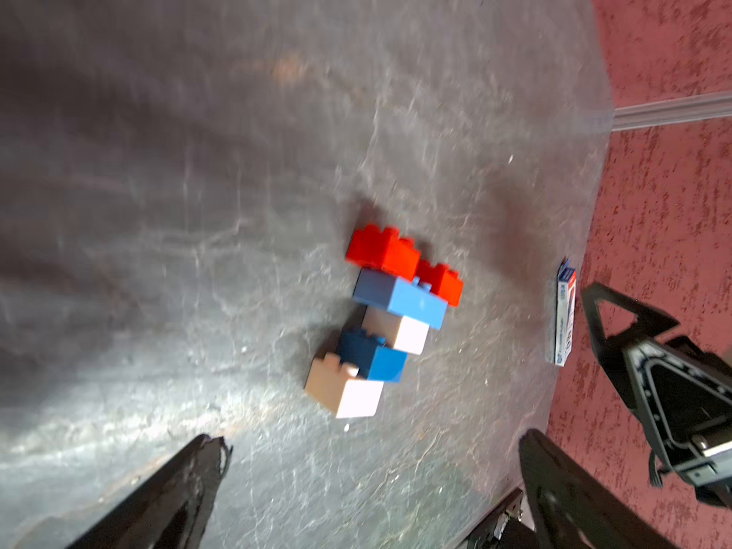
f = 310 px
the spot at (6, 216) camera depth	9.4 centimetres
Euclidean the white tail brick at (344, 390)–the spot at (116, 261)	11.5 centimetres
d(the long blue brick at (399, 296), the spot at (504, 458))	44.3 centimetres
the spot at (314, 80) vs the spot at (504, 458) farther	the spot at (504, 458)
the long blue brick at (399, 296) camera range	18.5 centimetres
